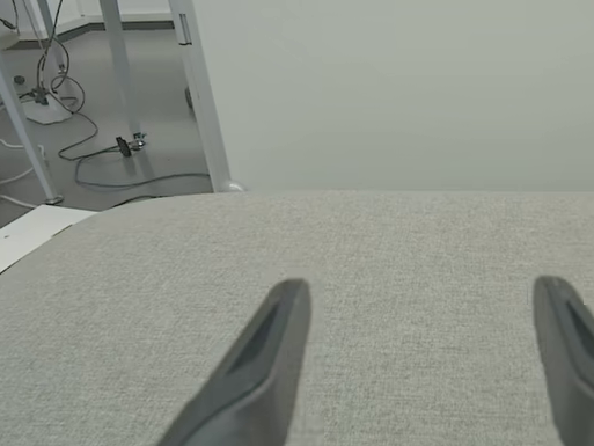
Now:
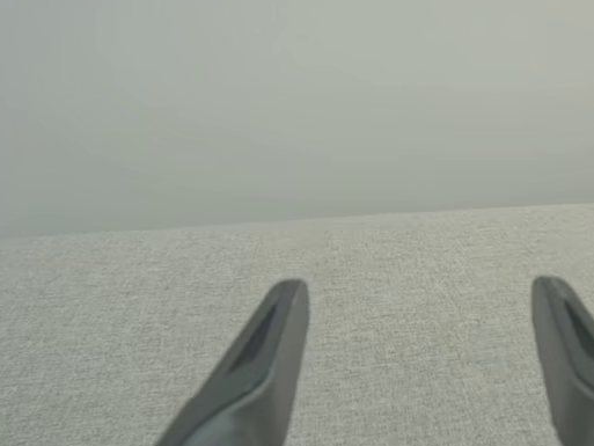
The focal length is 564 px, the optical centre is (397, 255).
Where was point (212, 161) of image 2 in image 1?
[439, 142]
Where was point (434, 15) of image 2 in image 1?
out of view
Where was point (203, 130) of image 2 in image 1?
[435, 114]
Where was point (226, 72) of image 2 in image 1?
[463, 64]
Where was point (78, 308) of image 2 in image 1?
[380, 239]
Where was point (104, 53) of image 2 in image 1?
[365, 47]
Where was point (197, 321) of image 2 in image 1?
[474, 255]
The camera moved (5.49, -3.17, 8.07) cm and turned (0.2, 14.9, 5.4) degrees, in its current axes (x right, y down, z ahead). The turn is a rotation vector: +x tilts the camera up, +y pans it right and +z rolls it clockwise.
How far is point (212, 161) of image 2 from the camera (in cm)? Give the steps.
In image 1: (439, 142)
Lens distortion: small
With the camera's turn undone = (439, 142) rotated by (-0.2, -14.9, -5.4) degrees = (280, 146)
Disparity in x = 280 − 212 = 68 px
Pixels from centre = 280 − 397 = -117 px
Depth = (focal length × move right − pixels from centre × move ahead) / disparity = (564 × 5.49 − (-117) × 8.07) / 68 = (3096.36 − (-944.19)) / 68 = 4040.55 / 68 = 59.4 cm
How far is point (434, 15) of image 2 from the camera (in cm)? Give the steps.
In image 1: out of view, so can't triangulate
Estimated depth ≈ 53.2 cm
